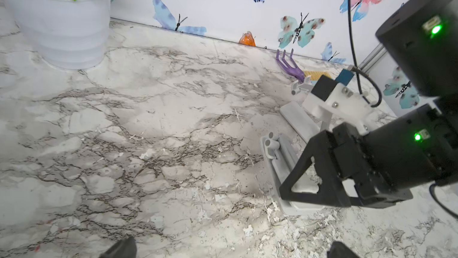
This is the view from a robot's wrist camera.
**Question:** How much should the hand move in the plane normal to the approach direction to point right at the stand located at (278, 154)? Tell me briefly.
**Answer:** You'd move 63 mm right and 45 mm down.

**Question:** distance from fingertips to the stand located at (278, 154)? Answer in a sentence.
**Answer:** Measured at the fingertips, my distance to the stand located at (278, 154) is 170 mm.

